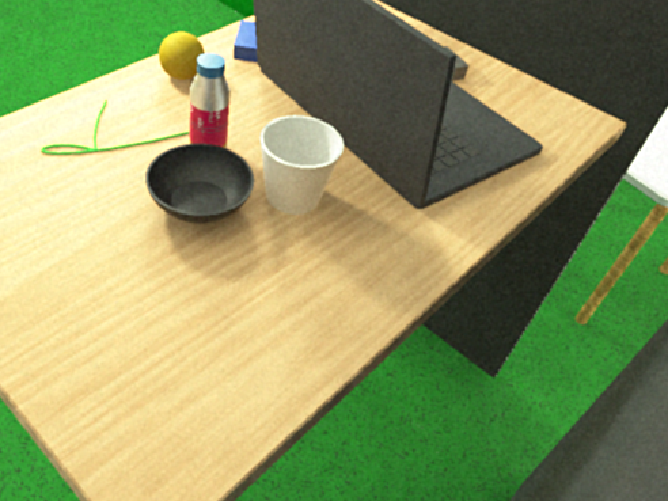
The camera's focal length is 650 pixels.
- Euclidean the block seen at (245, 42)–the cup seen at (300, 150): 0.262 m.
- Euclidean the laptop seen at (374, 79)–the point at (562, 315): 1.336 m.
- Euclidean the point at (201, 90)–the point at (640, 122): 0.777 m.
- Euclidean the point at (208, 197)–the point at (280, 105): 0.208 m.
